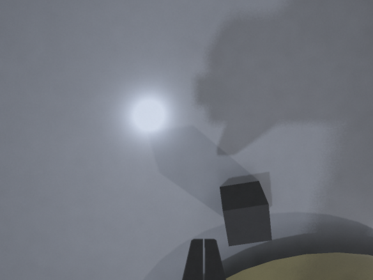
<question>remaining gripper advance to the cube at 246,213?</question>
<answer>4 cm</answer>
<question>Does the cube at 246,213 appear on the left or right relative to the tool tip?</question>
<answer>Right</answer>
